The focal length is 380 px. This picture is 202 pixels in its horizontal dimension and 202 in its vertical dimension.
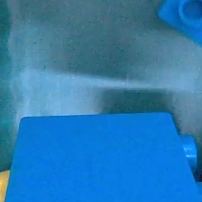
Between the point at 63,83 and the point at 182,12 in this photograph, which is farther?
the point at 63,83

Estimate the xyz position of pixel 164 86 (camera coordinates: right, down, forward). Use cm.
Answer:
(2.3, -0.5, 13.9)

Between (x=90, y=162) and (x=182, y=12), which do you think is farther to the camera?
(x=182, y=12)

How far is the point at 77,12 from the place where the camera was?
5.20 inches

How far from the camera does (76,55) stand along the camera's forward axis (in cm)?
13.7

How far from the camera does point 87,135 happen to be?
0.089 metres

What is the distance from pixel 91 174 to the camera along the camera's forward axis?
7.9 cm

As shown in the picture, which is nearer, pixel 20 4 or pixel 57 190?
pixel 57 190

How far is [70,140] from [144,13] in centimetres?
6.2

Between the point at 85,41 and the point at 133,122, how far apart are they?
0.051 metres

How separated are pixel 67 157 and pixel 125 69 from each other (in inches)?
2.45

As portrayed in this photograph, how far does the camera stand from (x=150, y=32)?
0.133 metres

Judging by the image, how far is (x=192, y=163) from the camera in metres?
0.093

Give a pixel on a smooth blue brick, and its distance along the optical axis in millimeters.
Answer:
(93, 171), 79 millimeters

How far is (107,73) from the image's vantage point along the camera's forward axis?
139mm

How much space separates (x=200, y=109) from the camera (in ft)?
0.460

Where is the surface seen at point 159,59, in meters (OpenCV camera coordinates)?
(0.021, -0.015, 0.136)
